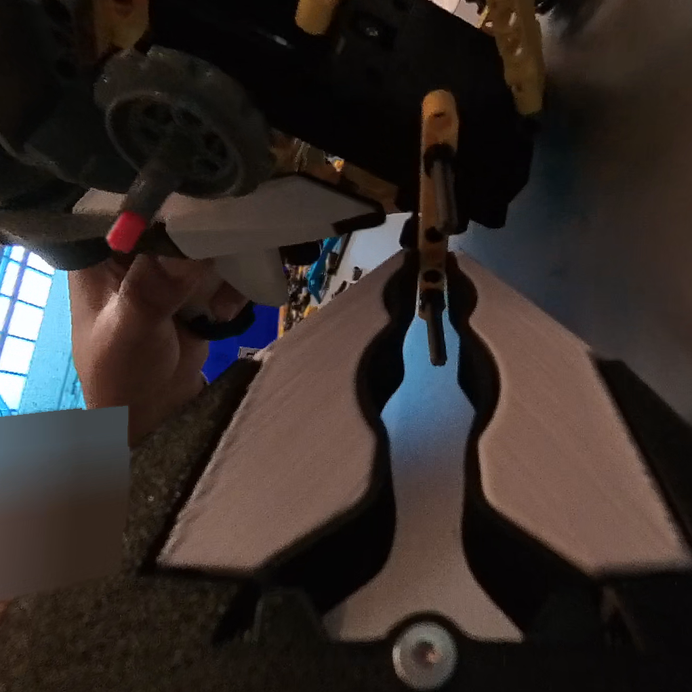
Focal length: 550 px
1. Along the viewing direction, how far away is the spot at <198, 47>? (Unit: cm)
About 13.9 cm.
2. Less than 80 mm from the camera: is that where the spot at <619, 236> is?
No.
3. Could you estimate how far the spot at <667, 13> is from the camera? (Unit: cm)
About 12.1 cm.
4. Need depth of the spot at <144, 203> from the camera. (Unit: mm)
About 123 mm.
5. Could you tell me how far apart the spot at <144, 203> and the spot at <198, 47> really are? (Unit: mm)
About 47 mm.
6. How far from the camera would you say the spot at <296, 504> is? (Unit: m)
About 0.074 m.
